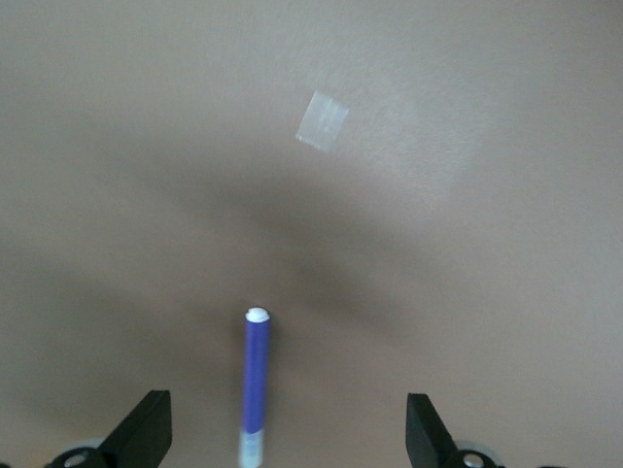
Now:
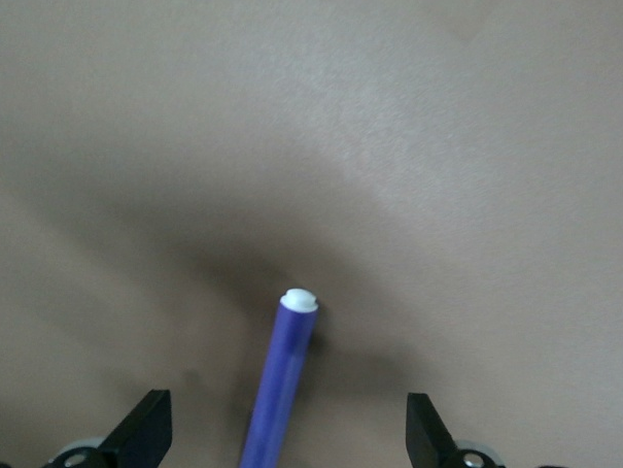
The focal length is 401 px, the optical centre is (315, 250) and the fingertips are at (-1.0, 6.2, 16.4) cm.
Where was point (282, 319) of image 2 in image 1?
[248, 328]
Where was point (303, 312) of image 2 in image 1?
[260, 322]
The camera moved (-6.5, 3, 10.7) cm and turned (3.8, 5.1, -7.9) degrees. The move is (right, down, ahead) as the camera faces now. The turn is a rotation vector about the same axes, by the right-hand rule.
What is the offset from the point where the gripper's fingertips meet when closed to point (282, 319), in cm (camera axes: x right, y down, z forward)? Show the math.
Same point in image 1: (248, 328)
Lens distortion: small
Without the rotation = (248, 328) rotated by (-3.8, -5.1, 7.9) degrees = (197, 345)
Parallax in x = 197 - 282 = -85 px
Pixels from centre = 197 - 315 = -118 px
Depth = (focal length * move right - pixels from centre * move ahead) / parallax = (401 * (-6.5) - (-118) * 10.7) / (-85) = (-2606.5 - (-1262.6)) / (-85) = -1343.9 / (-85) = 15.8 cm
Right of the camera = (x - centre x) * depth / focal length = (282 - 315) * 15.8 / 401 = -1.3 cm
Down from the camera = (y - centre y) * depth / focal length = (319 - 250) * 15.8 / 401 = 2.7 cm
Offset = (right, down, depth) - fingertips = (-1.3, 2.7, 15.8) - (-1.0, 6.2, 16.4) = (-0.3, -3.5, -0.6) cm
Between the fingers? no
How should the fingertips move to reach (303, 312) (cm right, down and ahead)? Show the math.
Same point in image 1: (260, 322)
Lens distortion: small
Without the rotation = (260, 322) rotated by (-3.8, -5.1, 7.9) degrees = (211, 340)
Parallax in x = 211 - 303 = -92 px
Pixels from centre = 211 - 315 = -104 px
Depth = (focal length * move right - pixels from centre * move ahead) / parallax = (401 * (-6.5) - (-104) * 10.7) / (-92) = (-2606.5 - (-1112.8)) / (-92) = -1493.7 / (-92) = 16.2 cm
Right of the camera = (x - centre x) * depth / focal length = (303 - 315) * 16.2 / 401 = -0.5 cm
Down from the camera = (y - centre y) * depth / focal length = (312 - 250) * 16.2 / 401 = 2.5 cm
Offset = (right, down, depth) - fingertips = (-0.5, 2.5, 16.2) - (-1.0, 6.2, 16.4) = (0.5, -3.7, -0.2) cm
Between the fingers? no
